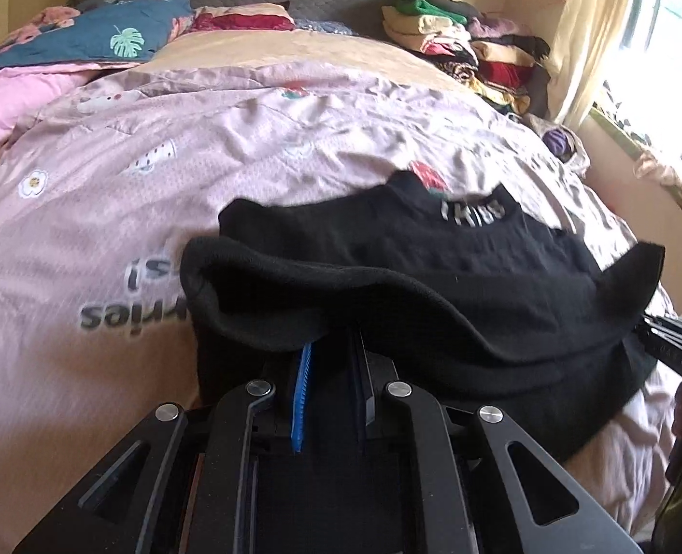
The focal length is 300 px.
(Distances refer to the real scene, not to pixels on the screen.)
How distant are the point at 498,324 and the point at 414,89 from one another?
0.524 metres

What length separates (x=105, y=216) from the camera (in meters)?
0.171

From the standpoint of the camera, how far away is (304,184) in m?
0.245

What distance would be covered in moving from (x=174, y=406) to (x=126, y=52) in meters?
0.859

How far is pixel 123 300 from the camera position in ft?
0.474

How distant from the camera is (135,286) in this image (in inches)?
5.98

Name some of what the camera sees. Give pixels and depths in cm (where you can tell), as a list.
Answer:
- black sweater [425,291]
- blue leaf-print pillow [87,39]
- pink strawberry bedcover [87,242]: 15.4 cm

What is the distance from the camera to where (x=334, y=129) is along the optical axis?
33.2cm

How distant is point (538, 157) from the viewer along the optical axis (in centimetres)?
51.5

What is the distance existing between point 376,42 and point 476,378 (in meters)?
1.658

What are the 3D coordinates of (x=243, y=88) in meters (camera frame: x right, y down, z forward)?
(-0.142, -0.277, 0.357)

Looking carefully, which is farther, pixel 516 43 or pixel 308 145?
pixel 516 43

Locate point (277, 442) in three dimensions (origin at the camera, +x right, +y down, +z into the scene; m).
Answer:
(-0.015, 0.041, 0.065)

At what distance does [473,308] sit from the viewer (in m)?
0.160

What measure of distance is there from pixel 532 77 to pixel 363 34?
110.8 cm

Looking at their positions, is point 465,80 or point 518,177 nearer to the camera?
point 518,177

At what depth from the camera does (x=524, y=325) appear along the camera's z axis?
0.169 metres

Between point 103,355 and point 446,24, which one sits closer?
point 103,355
